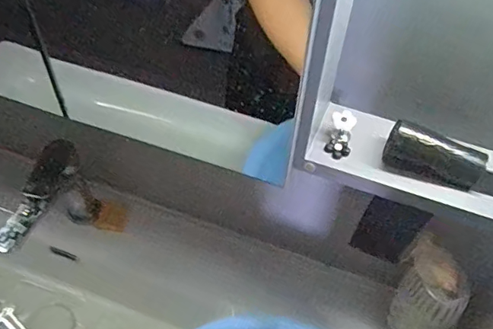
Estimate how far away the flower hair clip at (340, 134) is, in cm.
45.1
